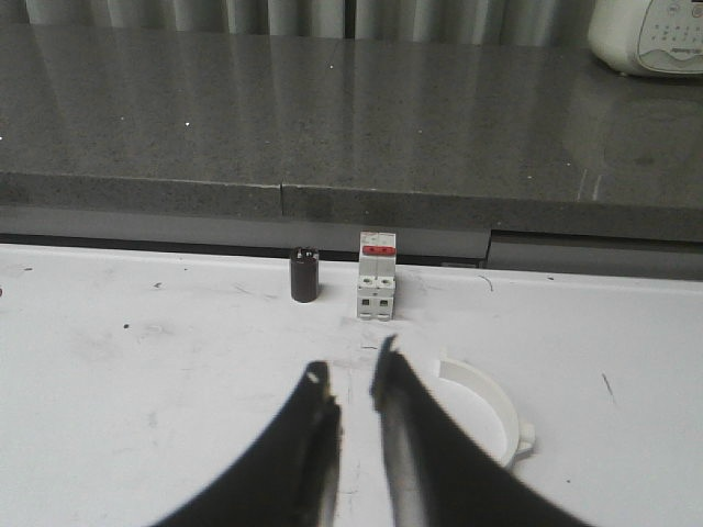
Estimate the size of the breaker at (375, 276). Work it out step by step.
Physical size ≈ 8.3 cm
Endpoints: (375, 317), (377, 233)
Size in the image = sqrt((377 - 375)^2 + (317 - 233)^2) = 84 px
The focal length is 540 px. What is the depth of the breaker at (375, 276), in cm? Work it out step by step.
Depth = focal length * physical size / size in the image = 540 * 8.3 / 84 = 53.4 cm
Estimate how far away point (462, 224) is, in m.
0.573
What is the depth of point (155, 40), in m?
1.021
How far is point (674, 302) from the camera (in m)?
0.571
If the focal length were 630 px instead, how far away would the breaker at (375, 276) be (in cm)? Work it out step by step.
Depth = focal length * physical size / size in the image = 630 * 8.3 / 84 = 62.2 cm
